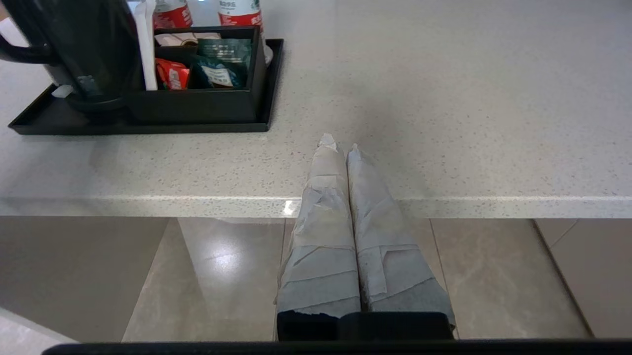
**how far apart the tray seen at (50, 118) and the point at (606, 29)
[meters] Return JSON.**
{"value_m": 0.932}

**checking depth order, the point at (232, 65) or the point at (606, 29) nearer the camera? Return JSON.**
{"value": "point at (232, 65)"}

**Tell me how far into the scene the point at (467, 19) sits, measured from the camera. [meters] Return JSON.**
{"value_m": 0.604}

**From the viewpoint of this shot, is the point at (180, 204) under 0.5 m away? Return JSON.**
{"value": true}

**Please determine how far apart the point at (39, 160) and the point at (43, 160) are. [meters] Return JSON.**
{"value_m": 0.005}

